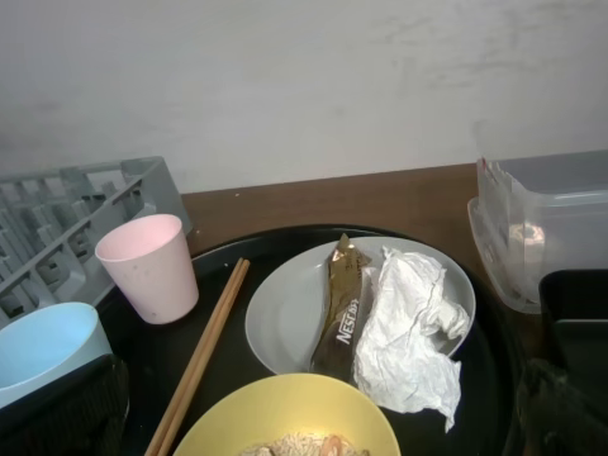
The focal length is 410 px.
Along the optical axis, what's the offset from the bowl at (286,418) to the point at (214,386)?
Looks like 0.050 meters.
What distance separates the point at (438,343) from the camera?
I'd estimate 0.286 meters.
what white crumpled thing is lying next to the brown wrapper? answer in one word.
tissue
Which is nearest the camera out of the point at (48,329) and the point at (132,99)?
The point at (48,329) is closer to the camera.
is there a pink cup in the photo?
yes, there's a pink cup on the left side.
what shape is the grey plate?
the grey plate is round.
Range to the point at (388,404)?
It's roughly 0.264 meters from the lens.
